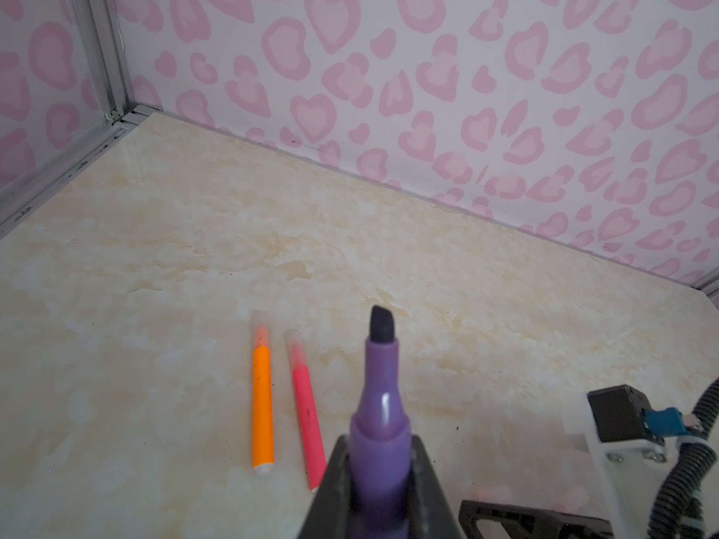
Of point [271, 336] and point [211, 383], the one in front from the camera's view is point [211, 383].
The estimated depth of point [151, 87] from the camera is 517mm.
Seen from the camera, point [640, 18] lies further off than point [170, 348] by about 106mm.
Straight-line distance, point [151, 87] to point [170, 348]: 429mm.
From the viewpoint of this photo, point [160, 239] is 363mm away.
